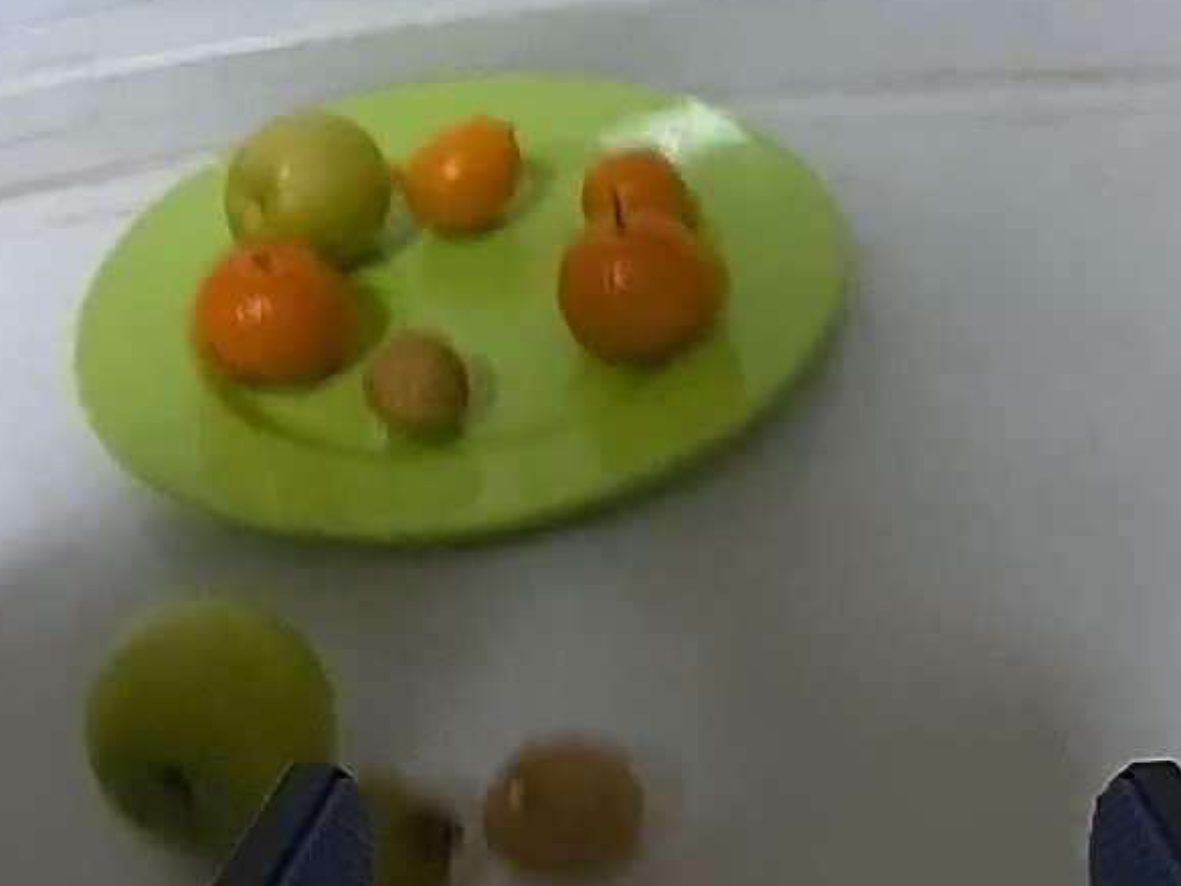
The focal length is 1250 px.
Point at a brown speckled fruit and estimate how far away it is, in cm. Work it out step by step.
Pixel: (573, 795)
Edges: (484, 807), (644, 807)
Apparent size = 644 − 484 = 160 px
Physical size ≈ 2.9 cm
Distance = focal length × physical size ÷ apparent size = 1250 × 2.9 ÷ 160 = 22.7 cm
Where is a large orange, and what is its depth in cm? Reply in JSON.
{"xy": [269, 320], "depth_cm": 30.6}
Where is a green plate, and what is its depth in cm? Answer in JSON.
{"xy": [563, 429], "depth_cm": 30.5}
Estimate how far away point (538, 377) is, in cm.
32.8
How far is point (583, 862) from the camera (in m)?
0.214
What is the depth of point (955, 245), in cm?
38.5
